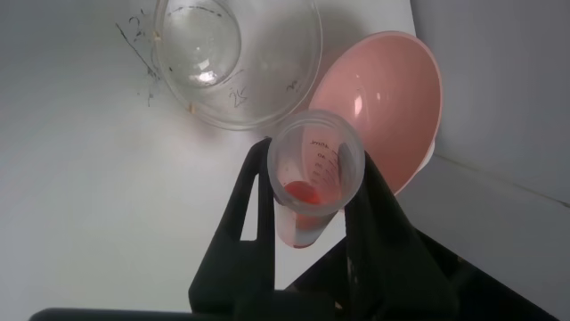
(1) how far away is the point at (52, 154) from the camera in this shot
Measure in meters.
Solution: about 0.198 m
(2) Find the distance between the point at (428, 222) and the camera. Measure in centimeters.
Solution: about 64.6 cm
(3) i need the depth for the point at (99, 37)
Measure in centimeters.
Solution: about 18.8 cm
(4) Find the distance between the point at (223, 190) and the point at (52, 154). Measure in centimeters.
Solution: about 13.1 cm
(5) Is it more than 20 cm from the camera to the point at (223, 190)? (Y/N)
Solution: Y
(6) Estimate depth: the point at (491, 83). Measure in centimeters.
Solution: about 28.4 cm
